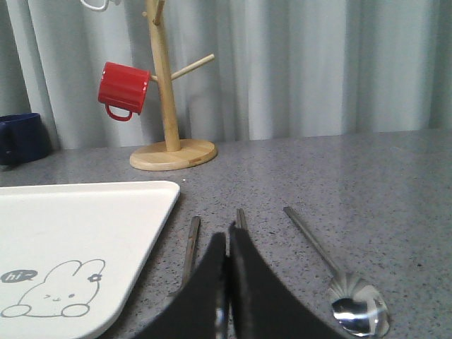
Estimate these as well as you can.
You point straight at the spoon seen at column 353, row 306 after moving 84mm to the right and 104mm down.
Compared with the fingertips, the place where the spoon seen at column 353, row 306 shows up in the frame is lower.
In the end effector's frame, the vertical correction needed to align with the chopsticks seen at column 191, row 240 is 121mm down.
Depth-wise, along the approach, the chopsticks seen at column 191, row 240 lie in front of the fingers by 193mm.
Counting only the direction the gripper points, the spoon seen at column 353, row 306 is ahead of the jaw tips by 90mm.
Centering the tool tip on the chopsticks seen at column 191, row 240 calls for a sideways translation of 36mm to the left.
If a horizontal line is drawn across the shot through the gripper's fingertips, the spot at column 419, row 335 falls below it.
